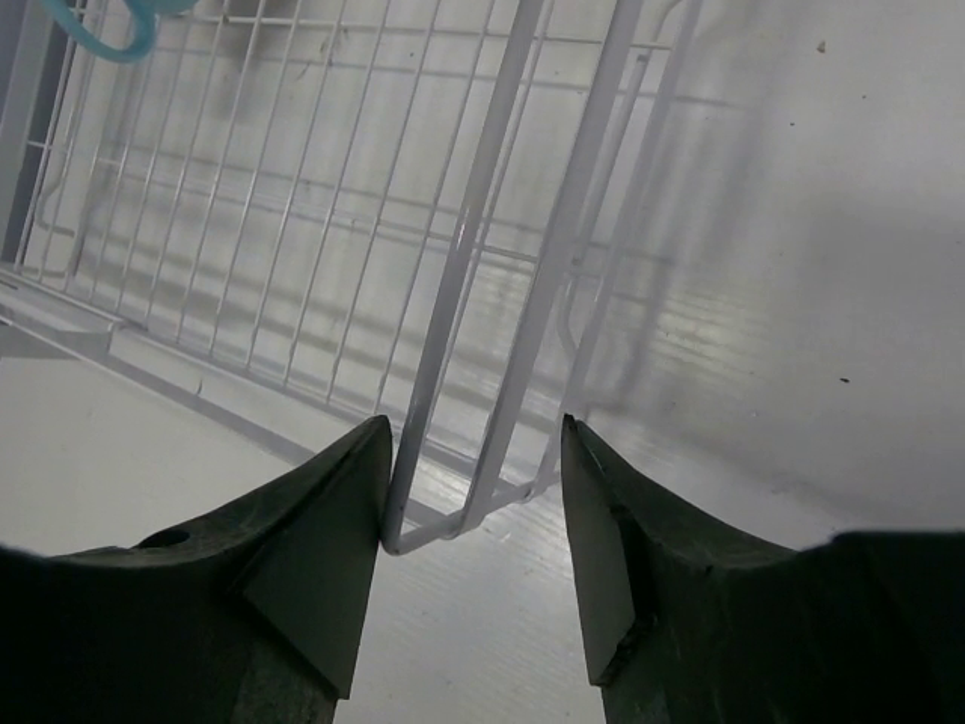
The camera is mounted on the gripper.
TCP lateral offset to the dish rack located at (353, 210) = Left by 7.1cm.
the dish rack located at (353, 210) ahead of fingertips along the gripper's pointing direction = 18.1cm.
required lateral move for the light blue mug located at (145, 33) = Left.
